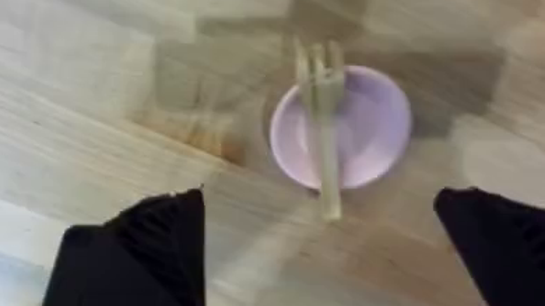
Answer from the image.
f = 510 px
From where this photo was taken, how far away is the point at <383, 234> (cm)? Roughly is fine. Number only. 35
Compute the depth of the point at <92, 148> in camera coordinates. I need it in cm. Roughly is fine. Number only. 30
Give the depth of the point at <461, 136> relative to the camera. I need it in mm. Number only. 321
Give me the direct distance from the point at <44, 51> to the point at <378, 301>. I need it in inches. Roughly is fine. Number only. 11
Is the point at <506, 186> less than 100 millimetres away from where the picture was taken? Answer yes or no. No.
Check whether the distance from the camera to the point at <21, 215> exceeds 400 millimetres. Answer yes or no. No.
